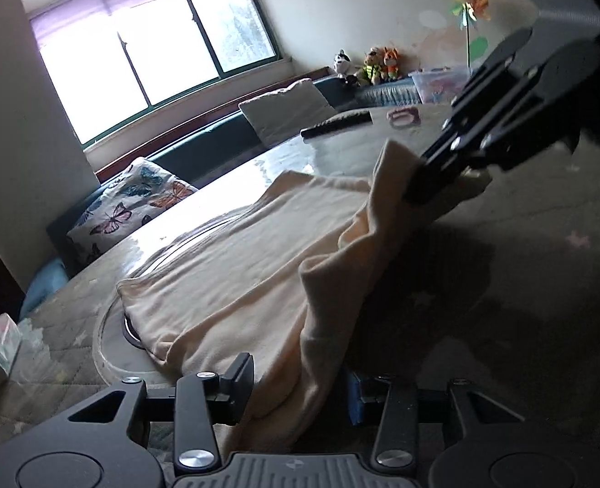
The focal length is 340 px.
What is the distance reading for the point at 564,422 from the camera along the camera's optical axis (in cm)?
9.6

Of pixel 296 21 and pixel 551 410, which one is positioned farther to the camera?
pixel 296 21

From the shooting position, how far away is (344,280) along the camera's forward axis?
0.461 ft

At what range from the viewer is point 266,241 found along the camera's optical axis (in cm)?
34.5

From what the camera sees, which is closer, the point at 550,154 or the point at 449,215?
the point at 449,215

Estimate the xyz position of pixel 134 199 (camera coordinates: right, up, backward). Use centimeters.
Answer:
(-80.3, 23.0, -150.7)

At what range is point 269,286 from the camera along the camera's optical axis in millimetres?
238

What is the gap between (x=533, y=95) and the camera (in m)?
0.117

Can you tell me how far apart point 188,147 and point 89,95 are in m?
1.210

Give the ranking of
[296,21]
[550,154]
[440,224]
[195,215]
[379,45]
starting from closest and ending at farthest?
[440,224], [550,154], [195,215], [379,45], [296,21]

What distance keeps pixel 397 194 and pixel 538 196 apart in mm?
169

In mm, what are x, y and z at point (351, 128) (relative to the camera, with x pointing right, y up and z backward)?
(106, 241, -673)

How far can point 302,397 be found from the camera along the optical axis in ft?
0.447

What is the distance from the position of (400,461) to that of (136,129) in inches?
107.63

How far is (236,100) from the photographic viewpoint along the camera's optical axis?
8.269 ft

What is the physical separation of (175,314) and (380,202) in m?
0.208

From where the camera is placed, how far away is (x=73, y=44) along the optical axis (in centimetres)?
188.8
